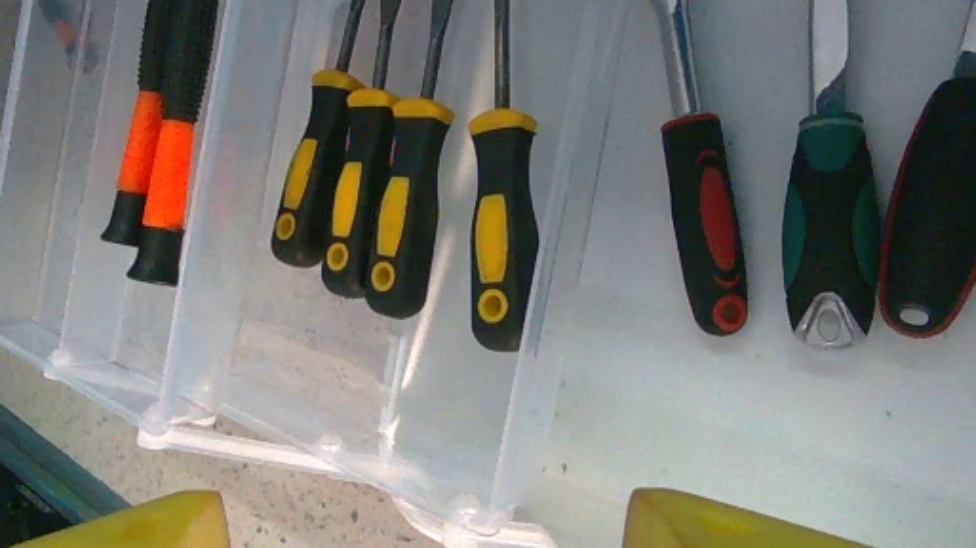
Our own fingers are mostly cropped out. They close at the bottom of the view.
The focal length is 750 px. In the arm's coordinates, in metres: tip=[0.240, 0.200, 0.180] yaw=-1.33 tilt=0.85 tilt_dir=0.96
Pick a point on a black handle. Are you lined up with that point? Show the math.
Black handle: pixel (950, 208)
Spot straight below the gripper: (753, 423)
Error right in the picture ≈ 0.055 m
Error up in the picture ≈ 0.056 m
Picture right, in the arm's axes = (cos(yaw), sin(yaw)) = (cos(-1.33), sin(-1.33)) = (0.238, -0.971)
Picture up, in the arm's axes = (-sin(yaw), cos(yaw)) = (0.971, 0.238)
Move = error right · picture right + error up · picture up = 0.055 · (0.238, -0.971) + 0.056 · (0.971, 0.238) = (0.067, -0.040) m
Target = tip + move = (0.240, 0.200) + (0.067, -0.040) = (0.307, 0.160) m
Distance to move = √(0.067² + (-0.040)²) = 0.078 m
Lined up (within 0.02 m)? 0.078 ≥ 0.02, so no
